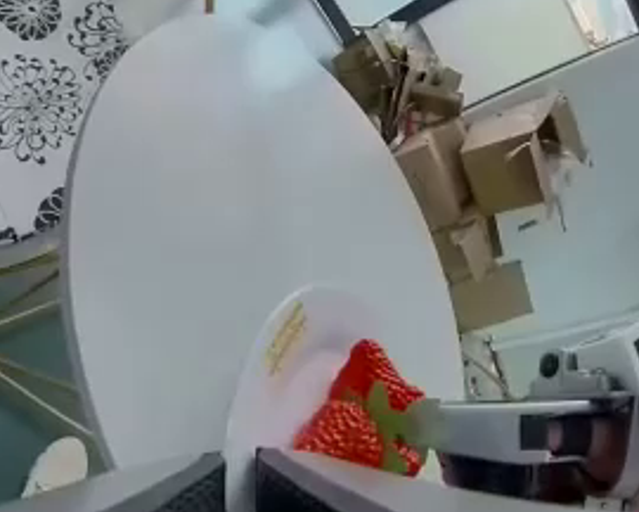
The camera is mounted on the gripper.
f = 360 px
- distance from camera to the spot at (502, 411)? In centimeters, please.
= 17.0
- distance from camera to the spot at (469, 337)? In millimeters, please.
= 3755
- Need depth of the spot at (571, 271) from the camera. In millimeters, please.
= 3278
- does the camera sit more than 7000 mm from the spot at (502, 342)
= no
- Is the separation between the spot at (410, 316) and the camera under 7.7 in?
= no
